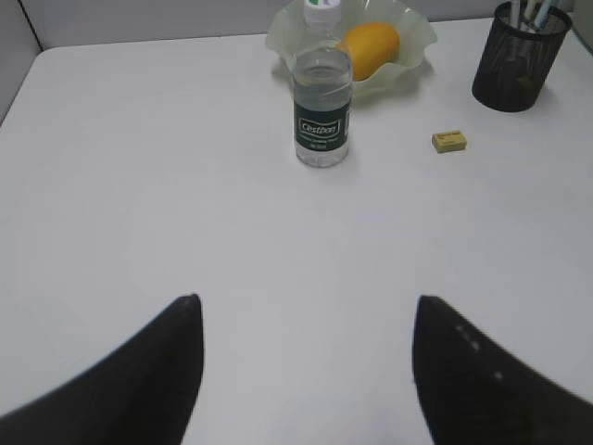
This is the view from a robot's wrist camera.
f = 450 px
Sweeping a vertical line from the image's left edge toward its right, would it reach the yellow eraser before the bottle seen at 321,69?

No.

In image coordinates where y increases downward, which object has the smaller y value: the yellow eraser or the bottle seen at 321,69?

The bottle.

Suppose the yellow eraser is dragged straight away from the bottle seen at 321,69. Which way does it move in the camera's view, right or left?

Right.

